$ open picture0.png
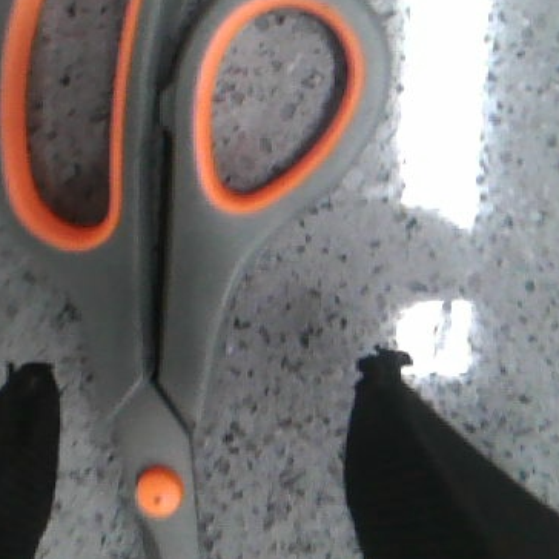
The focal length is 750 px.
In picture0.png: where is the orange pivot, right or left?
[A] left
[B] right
A
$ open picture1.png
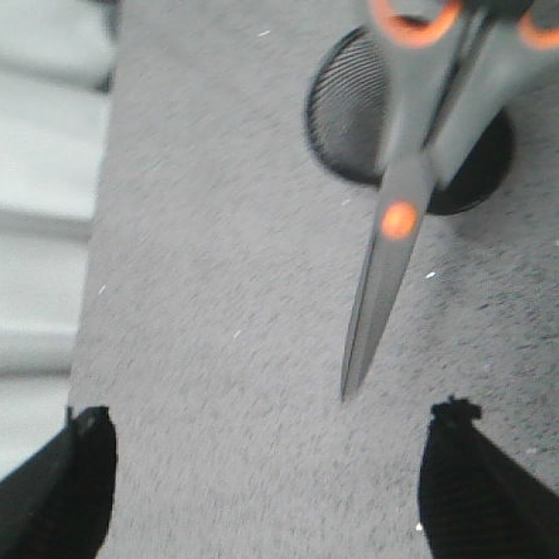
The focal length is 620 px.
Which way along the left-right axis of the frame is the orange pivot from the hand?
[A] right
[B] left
A
